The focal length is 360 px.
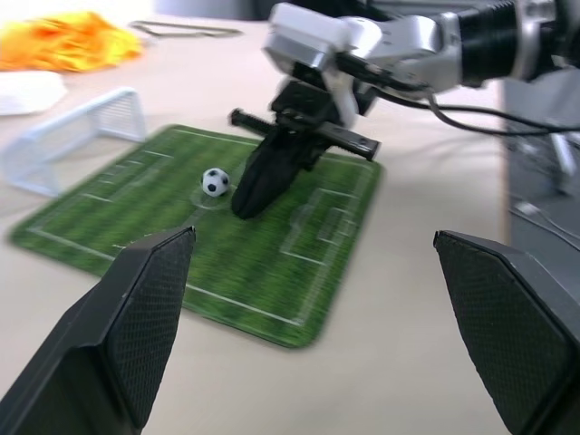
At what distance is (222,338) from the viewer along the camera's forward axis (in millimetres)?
183

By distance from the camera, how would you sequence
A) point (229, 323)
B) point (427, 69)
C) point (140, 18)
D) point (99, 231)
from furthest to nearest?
point (140, 18) > point (427, 69) > point (99, 231) > point (229, 323)

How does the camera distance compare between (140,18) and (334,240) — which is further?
(140,18)

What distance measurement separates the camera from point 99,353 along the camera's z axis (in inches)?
2.24

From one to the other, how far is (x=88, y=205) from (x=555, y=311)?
295 mm

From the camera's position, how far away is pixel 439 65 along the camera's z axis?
0.287 m

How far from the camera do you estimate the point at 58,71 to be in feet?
1.903

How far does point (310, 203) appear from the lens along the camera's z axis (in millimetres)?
271

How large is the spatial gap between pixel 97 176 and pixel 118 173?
17mm

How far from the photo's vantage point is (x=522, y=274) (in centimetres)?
6.9

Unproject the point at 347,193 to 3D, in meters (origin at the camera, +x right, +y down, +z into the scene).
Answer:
(0.047, -0.021, 0.280)

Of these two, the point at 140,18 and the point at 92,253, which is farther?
the point at 140,18

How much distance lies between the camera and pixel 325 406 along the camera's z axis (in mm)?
155

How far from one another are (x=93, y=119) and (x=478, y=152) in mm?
395

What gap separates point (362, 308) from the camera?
19.5 centimetres

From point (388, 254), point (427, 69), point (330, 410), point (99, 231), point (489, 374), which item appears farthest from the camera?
point (427, 69)

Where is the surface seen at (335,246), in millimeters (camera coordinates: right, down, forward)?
(31, 17, 232)

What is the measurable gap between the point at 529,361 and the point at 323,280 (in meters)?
0.148

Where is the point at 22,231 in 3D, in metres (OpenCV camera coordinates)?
(-0.190, 0.008, 0.254)

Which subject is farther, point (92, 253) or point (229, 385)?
point (92, 253)

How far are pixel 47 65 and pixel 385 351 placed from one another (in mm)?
672

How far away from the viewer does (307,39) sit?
0.680 feet

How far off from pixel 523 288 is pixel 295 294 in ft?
0.474
